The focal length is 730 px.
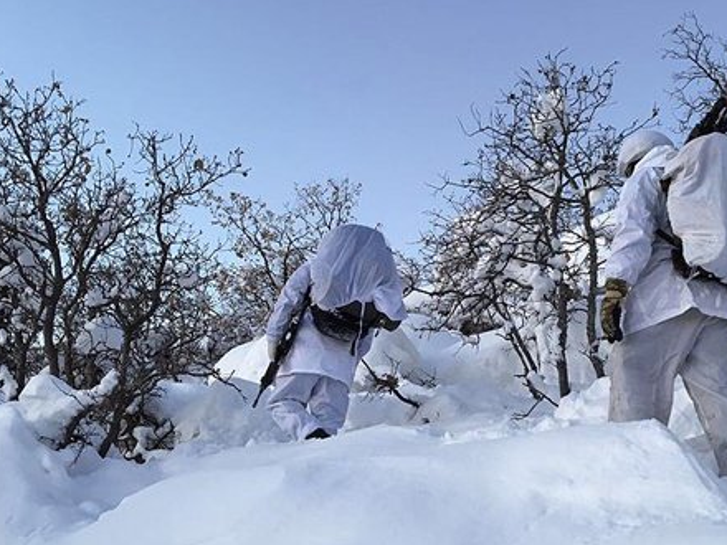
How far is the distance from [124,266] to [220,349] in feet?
32.8

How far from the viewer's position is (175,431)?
21.6 feet

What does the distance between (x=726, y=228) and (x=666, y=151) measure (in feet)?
1.89

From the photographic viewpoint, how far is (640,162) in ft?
10.1

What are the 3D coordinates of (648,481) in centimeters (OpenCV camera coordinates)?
(63, 46, 156)

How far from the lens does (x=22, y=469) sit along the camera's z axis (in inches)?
96.9

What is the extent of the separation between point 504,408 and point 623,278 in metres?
4.30

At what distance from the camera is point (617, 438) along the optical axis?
1705 mm

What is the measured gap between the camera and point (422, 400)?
7328mm

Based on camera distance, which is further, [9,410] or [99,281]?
[99,281]

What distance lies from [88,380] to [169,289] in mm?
1316

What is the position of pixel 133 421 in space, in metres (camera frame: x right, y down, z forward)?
(-2.01, 1.31, 6.63)

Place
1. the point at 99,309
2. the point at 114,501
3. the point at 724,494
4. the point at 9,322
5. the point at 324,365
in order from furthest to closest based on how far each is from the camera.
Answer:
1. the point at 9,322
2. the point at 99,309
3. the point at 324,365
4. the point at 114,501
5. the point at 724,494

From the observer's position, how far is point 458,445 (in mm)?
2053

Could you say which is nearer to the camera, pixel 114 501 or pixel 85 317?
pixel 114 501

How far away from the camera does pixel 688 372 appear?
2764 millimetres

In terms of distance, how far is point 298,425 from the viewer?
4.56 m

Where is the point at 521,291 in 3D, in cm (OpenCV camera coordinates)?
(207, 25, 944)

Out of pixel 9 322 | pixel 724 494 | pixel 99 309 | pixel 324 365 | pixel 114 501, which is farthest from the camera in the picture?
pixel 9 322

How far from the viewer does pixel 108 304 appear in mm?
7853

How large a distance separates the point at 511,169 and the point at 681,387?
5.45 metres

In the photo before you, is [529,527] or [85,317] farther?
[85,317]

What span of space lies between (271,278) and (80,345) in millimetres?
8979
